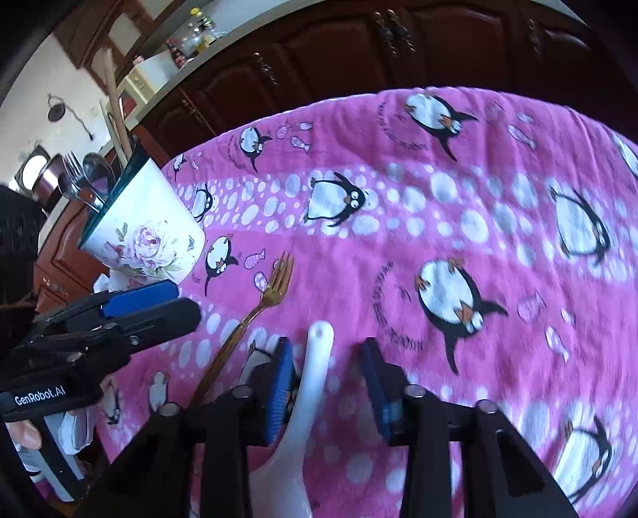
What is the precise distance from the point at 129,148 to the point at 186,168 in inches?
7.24

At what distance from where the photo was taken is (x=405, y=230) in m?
0.148

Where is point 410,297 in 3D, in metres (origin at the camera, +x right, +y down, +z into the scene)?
(0.049, 0.008, 0.128)

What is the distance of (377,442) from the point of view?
9.6cm

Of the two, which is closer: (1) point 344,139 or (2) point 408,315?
(2) point 408,315

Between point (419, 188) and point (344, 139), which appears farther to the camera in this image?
point (344, 139)

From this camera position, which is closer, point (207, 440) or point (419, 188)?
point (207, 440)

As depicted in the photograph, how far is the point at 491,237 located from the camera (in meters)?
0.121

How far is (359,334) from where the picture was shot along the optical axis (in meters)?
0.129

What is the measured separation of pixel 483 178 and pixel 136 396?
34.6 cm

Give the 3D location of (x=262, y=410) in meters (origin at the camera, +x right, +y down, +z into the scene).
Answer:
(-0.020, 0.043, 0.074)

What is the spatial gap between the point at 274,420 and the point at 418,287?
0.099 metres

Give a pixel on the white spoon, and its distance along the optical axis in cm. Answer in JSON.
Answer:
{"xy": [314, 378], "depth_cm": 12.2}

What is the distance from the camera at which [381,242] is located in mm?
152

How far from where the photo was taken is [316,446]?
0.105 m

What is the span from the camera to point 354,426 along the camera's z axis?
10.4 cm

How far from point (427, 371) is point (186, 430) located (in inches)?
4.12

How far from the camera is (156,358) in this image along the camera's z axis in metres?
0.183
